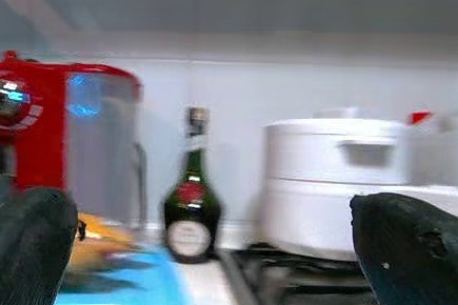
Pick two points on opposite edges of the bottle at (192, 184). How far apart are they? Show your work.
Real span ≈ 23.7 cm
Endpoints: (192, 107), (192, 263)
Span in pixels = 263 − 107 = 156 px
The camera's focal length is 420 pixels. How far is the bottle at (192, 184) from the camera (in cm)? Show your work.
Distance = focal length × real span ÷ span in pixels = 420 × 23.7 ÷ 156 = 63.8 cm
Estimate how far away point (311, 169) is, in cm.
51.6
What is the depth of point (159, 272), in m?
0.29
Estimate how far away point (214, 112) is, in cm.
75.2
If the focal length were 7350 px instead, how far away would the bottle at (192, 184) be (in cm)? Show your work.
Distance = focal length × real span ÷ span in pixels = 7350 × 23.7 ÷ 156 = 1116.6 cm
